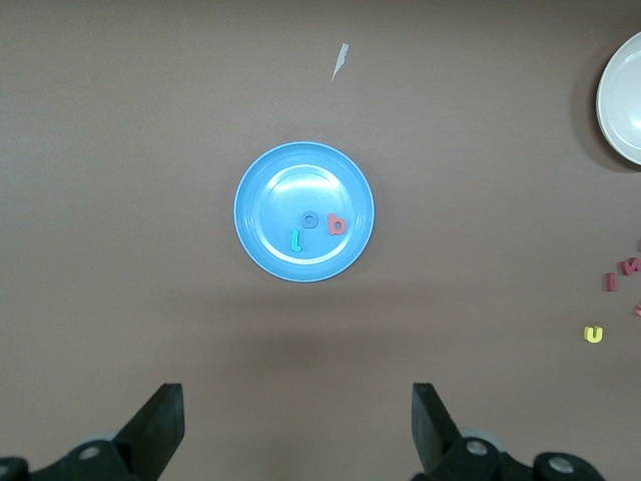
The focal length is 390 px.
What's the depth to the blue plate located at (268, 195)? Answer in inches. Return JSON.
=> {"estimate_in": 22.2}
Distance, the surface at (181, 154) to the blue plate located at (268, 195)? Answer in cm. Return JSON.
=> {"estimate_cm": 14.0}
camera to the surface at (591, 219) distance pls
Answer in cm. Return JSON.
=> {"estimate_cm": 57.9}
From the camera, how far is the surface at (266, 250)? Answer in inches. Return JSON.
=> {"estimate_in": 22.2}
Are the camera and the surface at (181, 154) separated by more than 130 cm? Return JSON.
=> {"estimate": false}
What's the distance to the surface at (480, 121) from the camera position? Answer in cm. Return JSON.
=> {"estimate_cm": 56.4}
